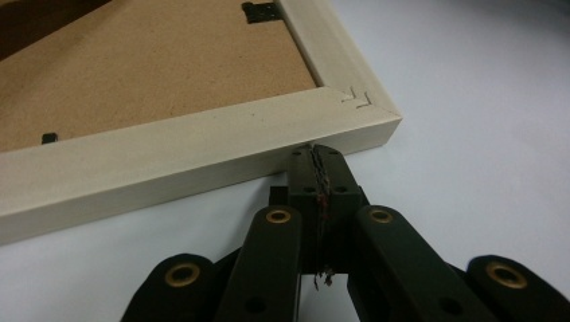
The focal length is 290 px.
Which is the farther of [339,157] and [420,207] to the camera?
[420,207]

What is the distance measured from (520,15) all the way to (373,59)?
0.14m

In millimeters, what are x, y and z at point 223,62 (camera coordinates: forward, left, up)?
(181, 38, 62)

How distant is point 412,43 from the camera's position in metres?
0.21

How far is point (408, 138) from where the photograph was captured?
6.59 inches

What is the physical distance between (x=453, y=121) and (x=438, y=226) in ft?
0.23

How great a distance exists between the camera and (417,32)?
0.21m

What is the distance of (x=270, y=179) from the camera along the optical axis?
14.3 cm

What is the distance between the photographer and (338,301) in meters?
0.12

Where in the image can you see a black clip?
[261,11]

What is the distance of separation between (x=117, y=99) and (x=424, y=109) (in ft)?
0.59

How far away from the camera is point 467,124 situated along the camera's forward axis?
175 mm

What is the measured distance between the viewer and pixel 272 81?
0.17 m

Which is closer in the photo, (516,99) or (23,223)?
(23,223)

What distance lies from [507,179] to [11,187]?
223 mm

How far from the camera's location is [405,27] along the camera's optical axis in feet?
0.71

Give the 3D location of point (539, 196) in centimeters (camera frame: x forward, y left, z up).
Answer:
(15.5, -13.6, -1.9)

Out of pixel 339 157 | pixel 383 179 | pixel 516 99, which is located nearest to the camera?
pixel 339 157
